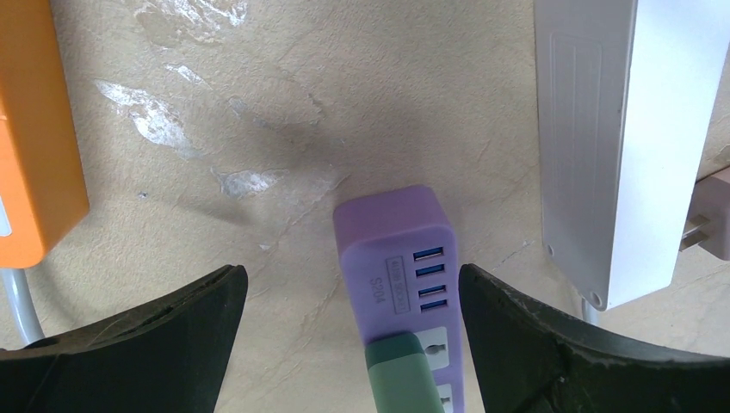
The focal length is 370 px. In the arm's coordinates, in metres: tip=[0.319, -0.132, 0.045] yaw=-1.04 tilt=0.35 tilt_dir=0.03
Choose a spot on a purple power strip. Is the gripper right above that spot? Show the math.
Purple power strip: at (393, 232)
Going straight down, the gripper lands at: (350, 269)
Error right in the image ≈ 0.017 m
Error up in the image ≈ 0.015 m
Image right, in the arm's axes = (cos(yaw), sin(yaw)) = (cos(-1.04), sin(-1.04)) = (0.506, -0.862)
Image up, in the arm's axes = (-sin(yaw), cos(yaw)) = (0.862, 0.506)
Move = error right × image right + error up × image up = 0.017 × (0.506, -0.862) + 0.015 × (0.862, 0.506) = (0.022, -0.007) m
Target = tip + move = (0.319, -0.132) + (0.022, -0.007) = (0.341, -0.139) m
Distance to move = √(0.022² + (-0.007)²) = 0.023 m
Lined up (within 0.02 m)? 0.023 ≥ 0.02, so no
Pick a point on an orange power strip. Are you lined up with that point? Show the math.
Orange power strip: at (44, 201)
Going straight down, the gripper lands at: (350, 269)
Error right in the image ≈ -0.101 m
Error up in the image ≈ 0.037 m
Image right, in the arm's axes = (cos(yaw), sin(yaw)) = (cos(-1.04), sin(-1.04)) = (0.506, -0.862)
Image up, in the arm's axes = (-sin(yaw), cos(yaw)) = (0.862, 0.506)
Move = error right × image right + error up × image up = -0.101 × (0.506, -0.862) + 0.037 × (0.862, 0.506) = (-0.019, 0.106) m
Target = tip + move = (0.319, -0.132) + (-0.019, 0.106) = (0.300, -0.026) m
Distance to move = √((-0.019)² + 0.106²) = 0.108 m
Lined up (within 0.02 m)? 0.108 ≥ 0.02, so no
